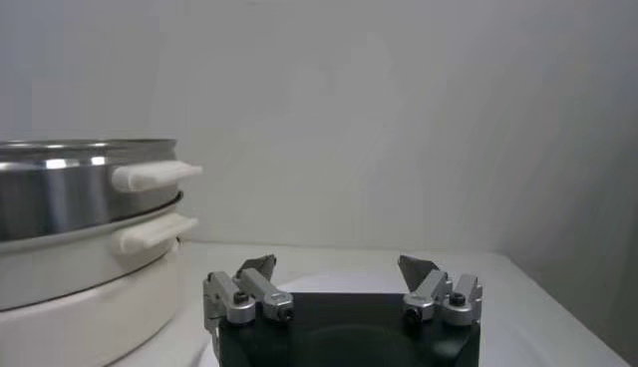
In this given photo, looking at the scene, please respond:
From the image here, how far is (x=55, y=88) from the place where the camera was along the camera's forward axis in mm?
682

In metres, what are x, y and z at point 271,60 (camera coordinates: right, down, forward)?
(-0.096, -0.233, 0.611)

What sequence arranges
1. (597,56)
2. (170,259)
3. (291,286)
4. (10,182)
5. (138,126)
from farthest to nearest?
(138,126), (597,56), (291,286), (170,259), (10,182)

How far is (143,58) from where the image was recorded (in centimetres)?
64.4

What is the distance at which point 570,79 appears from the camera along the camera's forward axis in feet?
1.799

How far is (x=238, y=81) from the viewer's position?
2.051ft

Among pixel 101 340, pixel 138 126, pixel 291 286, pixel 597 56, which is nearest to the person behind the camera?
pixel 101 340

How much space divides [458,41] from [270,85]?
34.3cm

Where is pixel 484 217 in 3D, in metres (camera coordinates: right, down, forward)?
(0.303, 0.061, 0.607)

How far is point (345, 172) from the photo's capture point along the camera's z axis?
24.62 inches

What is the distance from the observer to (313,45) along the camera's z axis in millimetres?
596

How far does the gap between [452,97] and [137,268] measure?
54.4cm

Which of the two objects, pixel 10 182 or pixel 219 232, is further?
pixel 219 232

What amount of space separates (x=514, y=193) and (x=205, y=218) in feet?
1.979

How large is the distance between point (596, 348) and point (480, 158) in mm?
328

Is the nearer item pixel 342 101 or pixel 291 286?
pixel 291 286

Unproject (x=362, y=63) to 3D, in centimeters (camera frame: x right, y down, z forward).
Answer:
(7.2, -22.0, 58.9)

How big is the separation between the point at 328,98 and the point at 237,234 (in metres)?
0.331

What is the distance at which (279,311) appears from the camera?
144mm

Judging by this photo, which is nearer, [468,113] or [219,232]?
[468,113]

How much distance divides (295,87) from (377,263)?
0.356m

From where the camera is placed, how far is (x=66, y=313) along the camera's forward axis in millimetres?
281

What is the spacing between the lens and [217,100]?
0.636m
